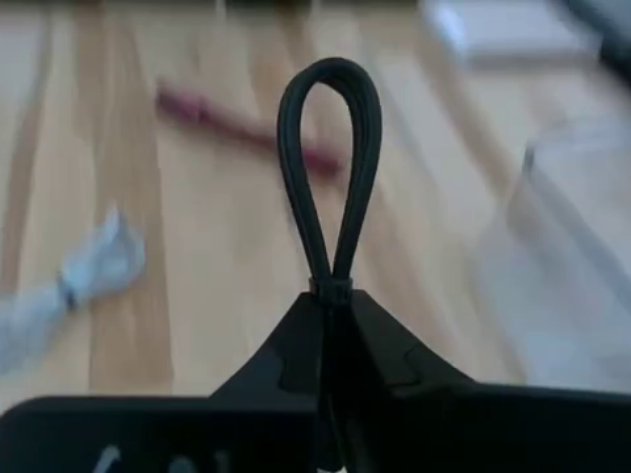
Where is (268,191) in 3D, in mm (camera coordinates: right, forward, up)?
(-37, 330, 35)

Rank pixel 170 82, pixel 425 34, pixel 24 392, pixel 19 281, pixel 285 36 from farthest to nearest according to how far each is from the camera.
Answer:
pixel 425 34, pixel 285 36, pixel 170 82, pixel 19 281, pixel 24 392

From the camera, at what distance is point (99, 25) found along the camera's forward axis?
0.411 m

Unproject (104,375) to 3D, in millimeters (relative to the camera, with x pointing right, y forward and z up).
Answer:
(-118, 228, -78)

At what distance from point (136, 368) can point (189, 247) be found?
0.087 metres

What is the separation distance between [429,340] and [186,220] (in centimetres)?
18.5

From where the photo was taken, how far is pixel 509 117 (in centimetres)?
44.7

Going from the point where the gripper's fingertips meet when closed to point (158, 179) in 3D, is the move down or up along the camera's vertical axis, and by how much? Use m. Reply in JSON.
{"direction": "up", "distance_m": 0.062}

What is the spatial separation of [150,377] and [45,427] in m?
0.223

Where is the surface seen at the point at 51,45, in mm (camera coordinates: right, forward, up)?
(-250, 381, 181)

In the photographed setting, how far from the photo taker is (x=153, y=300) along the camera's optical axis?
0.850 feet

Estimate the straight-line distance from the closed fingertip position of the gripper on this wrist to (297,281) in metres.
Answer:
0.180

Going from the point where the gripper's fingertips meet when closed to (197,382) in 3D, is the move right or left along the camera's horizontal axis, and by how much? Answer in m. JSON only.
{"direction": "left", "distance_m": 0.068}

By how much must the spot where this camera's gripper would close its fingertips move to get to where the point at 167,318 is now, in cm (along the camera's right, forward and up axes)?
(-9.2, 14.5, -3.1)

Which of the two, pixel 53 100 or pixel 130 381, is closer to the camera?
pixel 130 381

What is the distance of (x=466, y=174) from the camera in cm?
38.5

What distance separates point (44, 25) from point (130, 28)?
82 mm

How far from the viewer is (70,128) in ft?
1.068

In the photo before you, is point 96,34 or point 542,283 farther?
point 96,34

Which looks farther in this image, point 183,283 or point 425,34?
point 425,34

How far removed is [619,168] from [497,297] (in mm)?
226

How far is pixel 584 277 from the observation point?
343mm

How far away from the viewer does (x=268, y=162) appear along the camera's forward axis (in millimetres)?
347

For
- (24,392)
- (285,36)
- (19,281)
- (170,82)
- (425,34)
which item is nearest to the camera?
(24,392)

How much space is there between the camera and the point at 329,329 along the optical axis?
0.285 ft

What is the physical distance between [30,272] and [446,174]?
0.327 metres

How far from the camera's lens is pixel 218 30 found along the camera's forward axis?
1.444 ft
